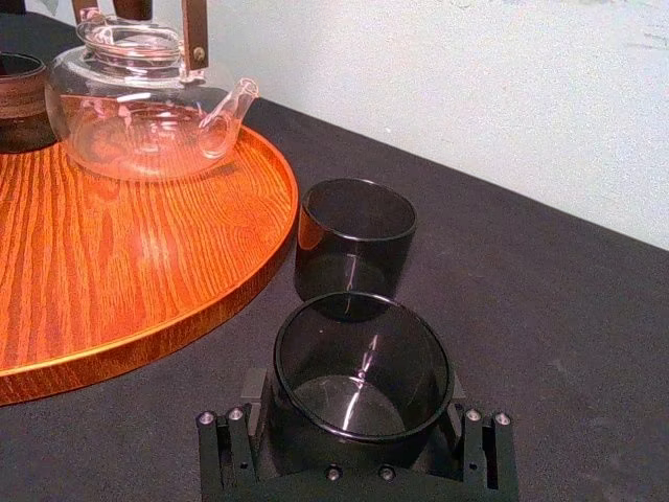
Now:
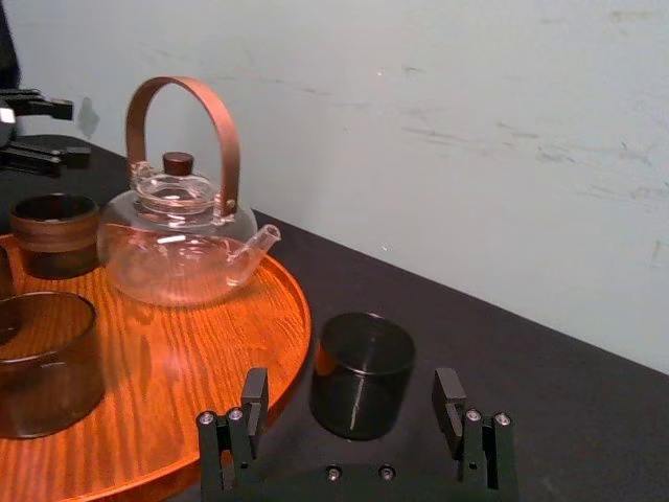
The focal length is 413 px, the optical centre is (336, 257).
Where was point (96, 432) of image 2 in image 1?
[45, 306]
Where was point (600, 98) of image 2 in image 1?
out of view
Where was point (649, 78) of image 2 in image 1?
out of view
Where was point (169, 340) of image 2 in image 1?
[136, 216]
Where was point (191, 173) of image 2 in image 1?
[149, 18]
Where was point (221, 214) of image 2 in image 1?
[188, 68]
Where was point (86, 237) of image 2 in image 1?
[33, 102]
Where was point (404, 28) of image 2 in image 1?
out of view
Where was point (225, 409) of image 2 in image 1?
[196, 285]
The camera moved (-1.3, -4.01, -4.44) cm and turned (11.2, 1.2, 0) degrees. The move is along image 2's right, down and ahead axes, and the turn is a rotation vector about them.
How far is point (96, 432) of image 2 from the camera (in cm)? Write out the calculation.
In image 1: (45, 306)
Lens distortion: small
Without the rotation = (45, 306) rotated by (-11.2, -1.2, 0) degrees = (18, 392)
Disparity in x = 18 - 96 = -78 px
Pixels from centre = 18 - 336 = -318 px
Depth = (focal length * move right - pixels from centre * move ahead) / disparity = (413 * (-1.3) - (-318) * (-4.44)) / (-78) = (-536.9 - 1411.92) / (-78) = -1948.82 / (-78) = 25.0 cm
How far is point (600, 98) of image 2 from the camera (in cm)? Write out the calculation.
In image 1: out of view, so can't triangulate
Depth: about 36.7 cm
